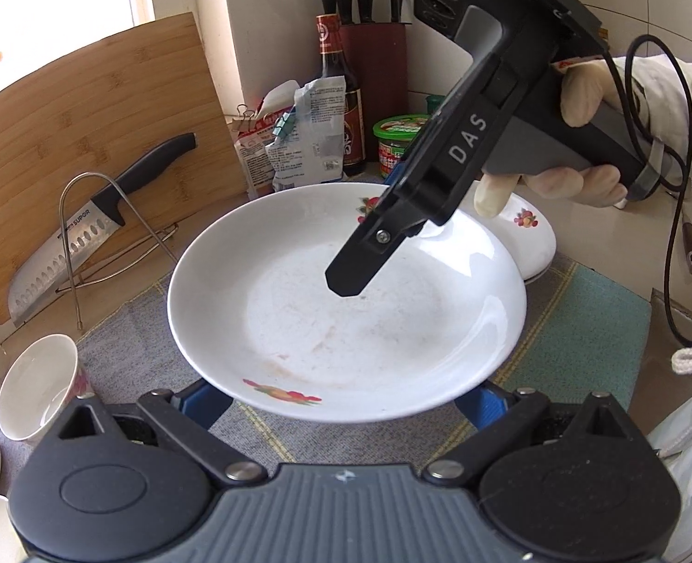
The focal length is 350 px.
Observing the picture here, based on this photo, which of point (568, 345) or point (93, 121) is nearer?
point (568, 345)

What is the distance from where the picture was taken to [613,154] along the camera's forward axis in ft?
0.461

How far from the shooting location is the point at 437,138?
10.0 cm

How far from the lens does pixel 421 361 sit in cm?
14.9

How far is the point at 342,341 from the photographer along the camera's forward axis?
0.159 m

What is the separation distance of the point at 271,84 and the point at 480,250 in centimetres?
43.5

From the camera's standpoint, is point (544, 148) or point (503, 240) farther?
point (503, 240)

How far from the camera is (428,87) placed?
0.491 m

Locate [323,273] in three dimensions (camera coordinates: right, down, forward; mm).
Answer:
(-13, -5, 194)

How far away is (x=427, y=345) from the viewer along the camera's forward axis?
15.6 centimetres

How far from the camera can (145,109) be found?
299mm

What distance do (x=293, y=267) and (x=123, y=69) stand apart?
1.072 ft

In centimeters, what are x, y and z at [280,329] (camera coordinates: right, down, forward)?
(-3.1, 2.3, 16.3)

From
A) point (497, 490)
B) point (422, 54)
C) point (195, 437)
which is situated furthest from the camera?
point (422, 54)

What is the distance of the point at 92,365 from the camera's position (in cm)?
25.9

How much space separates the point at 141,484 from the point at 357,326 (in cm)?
12.7

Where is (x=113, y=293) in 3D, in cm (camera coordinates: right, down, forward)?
(-27.6, 1.3, 34.2)

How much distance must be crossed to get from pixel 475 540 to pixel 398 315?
0.133 m

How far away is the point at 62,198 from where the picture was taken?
9.67 inches

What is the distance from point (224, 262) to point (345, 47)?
41.1 cm

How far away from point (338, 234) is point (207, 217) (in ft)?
1.001

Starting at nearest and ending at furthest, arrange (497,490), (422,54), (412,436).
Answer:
(497,490) → (412,436) → (422,54)

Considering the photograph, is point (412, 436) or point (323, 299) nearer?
point (323, 299)
